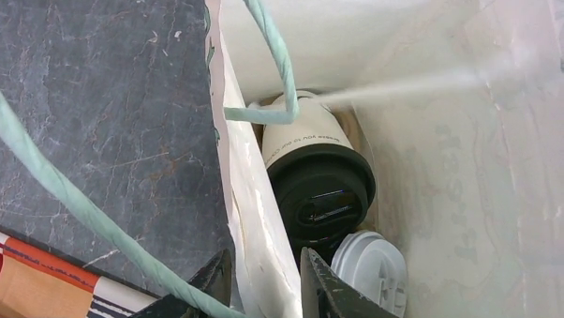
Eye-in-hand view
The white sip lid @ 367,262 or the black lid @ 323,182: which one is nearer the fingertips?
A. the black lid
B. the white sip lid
A

